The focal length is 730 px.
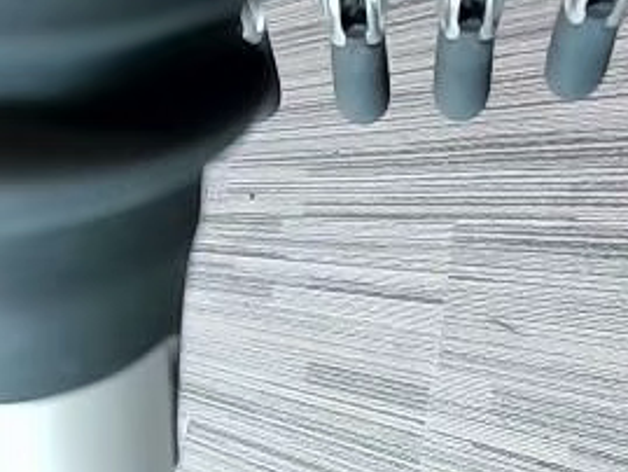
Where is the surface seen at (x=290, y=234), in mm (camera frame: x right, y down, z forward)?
(-29, 0, 992)

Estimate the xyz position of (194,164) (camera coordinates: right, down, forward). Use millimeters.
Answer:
(-11, -6, 66)

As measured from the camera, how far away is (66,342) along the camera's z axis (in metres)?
0.07

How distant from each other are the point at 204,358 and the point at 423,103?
1.615 ft

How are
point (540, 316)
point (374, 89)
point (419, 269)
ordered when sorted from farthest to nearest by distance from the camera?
point (419, 269) > point (540, 316) > point (374, 89)

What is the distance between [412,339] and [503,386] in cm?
12.3

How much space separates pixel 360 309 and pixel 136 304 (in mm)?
818

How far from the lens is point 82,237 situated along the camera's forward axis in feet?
0.20

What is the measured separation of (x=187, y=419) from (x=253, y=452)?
154 millimetres

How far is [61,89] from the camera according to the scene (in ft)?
0.18

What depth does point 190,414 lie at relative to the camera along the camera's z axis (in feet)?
3.54

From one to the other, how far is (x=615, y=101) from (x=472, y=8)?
60.7cm

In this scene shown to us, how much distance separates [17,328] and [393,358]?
0.79 m

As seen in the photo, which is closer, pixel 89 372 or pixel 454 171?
pixel 89 372

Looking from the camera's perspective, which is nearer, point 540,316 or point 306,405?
point 540,316

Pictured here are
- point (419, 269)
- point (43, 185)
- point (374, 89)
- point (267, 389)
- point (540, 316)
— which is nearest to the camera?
point (43, 185)

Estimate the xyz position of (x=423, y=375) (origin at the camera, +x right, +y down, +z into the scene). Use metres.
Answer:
(0.122, 0.154, 0.800)

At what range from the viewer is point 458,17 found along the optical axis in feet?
0.51

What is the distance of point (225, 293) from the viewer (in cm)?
107.0

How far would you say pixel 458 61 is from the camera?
166 millimetres

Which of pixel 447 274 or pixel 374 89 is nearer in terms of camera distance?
pixel 374 89

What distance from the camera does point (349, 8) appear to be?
0.14 meters

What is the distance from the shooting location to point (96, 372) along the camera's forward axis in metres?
0.07
